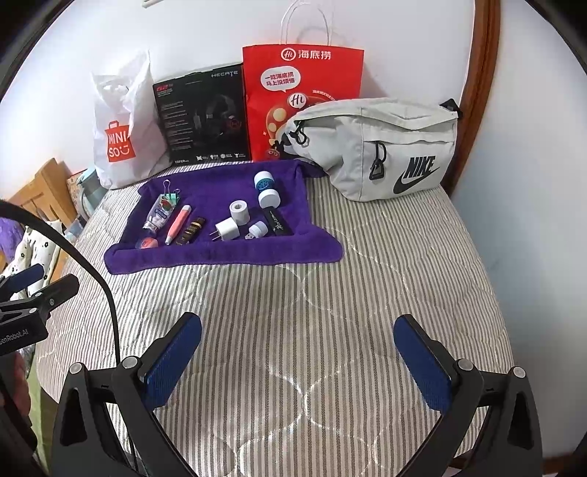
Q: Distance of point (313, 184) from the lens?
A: 17.5in
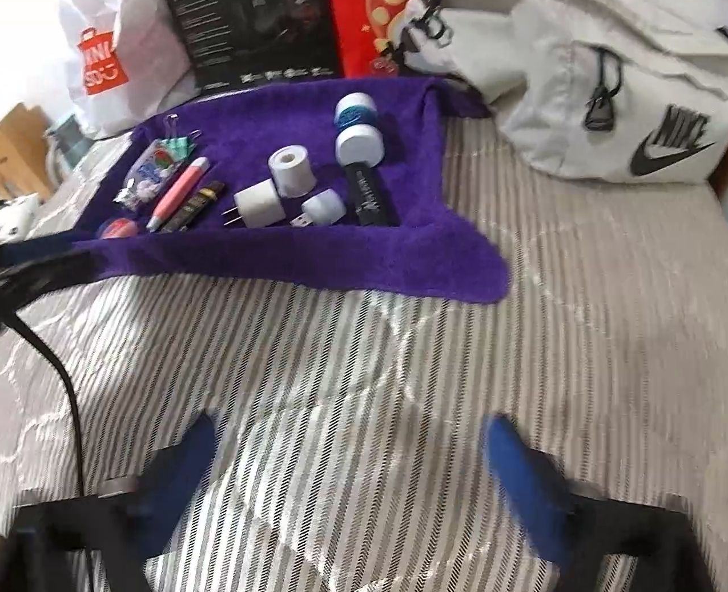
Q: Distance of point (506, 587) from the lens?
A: 4.8in
